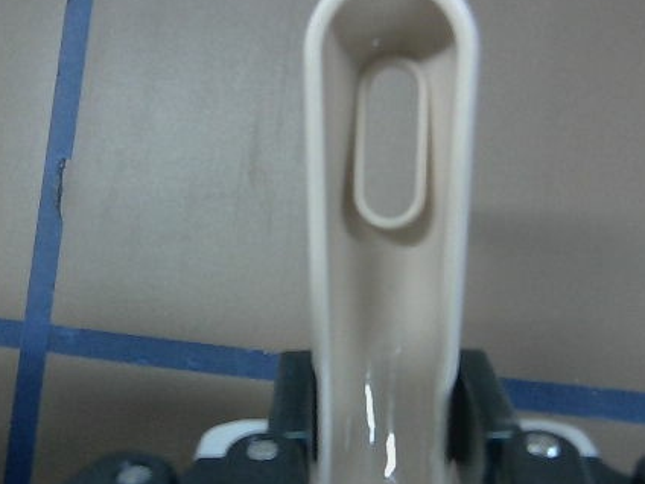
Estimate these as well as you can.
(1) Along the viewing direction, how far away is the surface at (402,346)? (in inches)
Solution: 6.4in
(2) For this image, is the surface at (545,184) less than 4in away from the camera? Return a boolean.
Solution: false
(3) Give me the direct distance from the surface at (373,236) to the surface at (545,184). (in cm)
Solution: 8.7cm
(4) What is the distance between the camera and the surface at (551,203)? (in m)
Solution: 0.224m
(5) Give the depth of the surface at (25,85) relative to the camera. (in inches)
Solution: 10.2in
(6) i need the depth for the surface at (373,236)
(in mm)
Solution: 163mm
